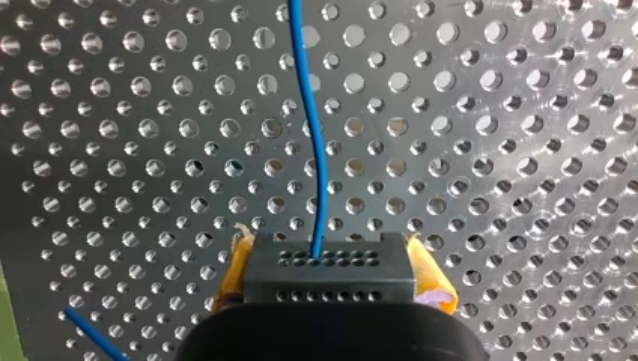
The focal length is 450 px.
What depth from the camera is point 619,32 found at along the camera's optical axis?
0.191 m

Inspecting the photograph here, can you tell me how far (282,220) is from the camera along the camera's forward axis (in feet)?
0.766

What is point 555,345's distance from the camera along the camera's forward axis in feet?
0.813

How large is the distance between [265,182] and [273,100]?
0.136 feet

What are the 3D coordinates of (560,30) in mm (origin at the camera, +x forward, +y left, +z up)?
(193, -101, 69)

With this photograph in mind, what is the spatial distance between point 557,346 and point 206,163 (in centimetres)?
21.1

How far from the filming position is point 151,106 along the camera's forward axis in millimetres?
217

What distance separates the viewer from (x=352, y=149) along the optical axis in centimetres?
21.7

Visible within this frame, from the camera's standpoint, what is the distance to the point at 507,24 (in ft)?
0.634

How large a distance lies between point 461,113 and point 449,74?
1.9 cm

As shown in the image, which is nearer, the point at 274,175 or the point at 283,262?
the point at 283,262

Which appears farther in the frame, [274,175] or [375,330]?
[274,175]

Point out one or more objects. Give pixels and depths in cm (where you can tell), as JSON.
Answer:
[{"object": "black connector", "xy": [328, 283], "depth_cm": 10.6}, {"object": "table", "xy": [527, 113], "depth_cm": 20.6}, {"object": "blue cable", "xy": [319, 152]}]

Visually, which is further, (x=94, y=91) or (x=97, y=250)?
(x=97, y=250)

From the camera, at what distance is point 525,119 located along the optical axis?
20.9 centimetres

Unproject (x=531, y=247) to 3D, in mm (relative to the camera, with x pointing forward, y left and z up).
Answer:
(229, -106, -27)

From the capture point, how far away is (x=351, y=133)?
0.711 feet

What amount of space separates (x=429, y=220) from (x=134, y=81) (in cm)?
15.7
